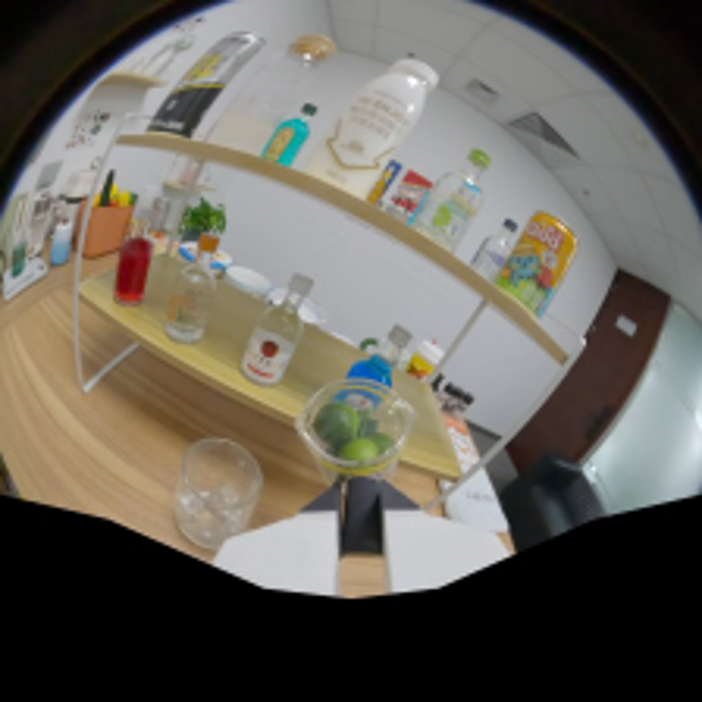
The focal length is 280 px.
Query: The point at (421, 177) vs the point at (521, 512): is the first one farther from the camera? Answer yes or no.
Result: yes
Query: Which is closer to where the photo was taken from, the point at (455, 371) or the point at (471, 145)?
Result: point at (471, 145)
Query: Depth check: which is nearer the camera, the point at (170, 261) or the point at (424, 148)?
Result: point at (170, 261)
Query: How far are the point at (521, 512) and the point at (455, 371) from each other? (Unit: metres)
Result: 1.36
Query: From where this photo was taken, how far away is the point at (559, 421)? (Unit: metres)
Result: 2.10
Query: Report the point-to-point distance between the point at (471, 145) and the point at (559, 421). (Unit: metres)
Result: 2.64
